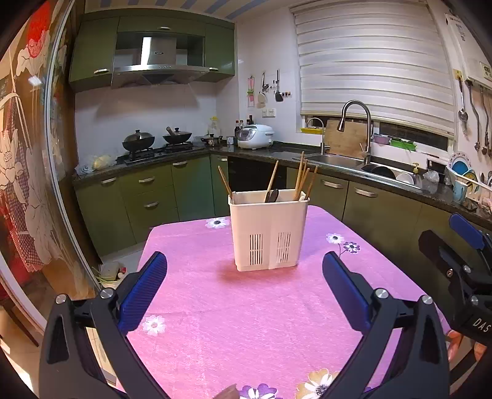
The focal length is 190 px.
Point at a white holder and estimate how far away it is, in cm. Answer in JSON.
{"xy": [268, 230], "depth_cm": 34.1}
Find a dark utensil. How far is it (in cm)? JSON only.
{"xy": [272, 195], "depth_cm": 34.3}
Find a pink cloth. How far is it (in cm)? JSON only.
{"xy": [246, 322], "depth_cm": 26.5}
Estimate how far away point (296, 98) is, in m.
1.516
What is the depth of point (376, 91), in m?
1.000
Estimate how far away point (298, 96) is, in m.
1.512
